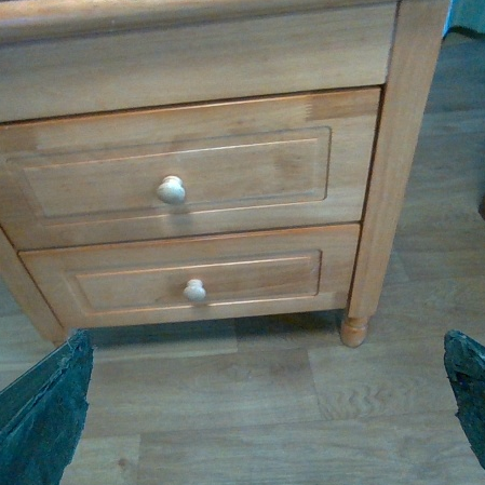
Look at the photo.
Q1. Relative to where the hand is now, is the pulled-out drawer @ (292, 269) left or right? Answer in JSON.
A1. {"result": "right"}

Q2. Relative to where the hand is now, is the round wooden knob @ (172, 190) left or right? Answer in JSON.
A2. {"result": "left"}

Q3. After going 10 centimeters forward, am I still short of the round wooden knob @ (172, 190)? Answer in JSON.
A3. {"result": true}

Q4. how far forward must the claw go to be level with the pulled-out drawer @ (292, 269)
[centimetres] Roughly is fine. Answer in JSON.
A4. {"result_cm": 34}

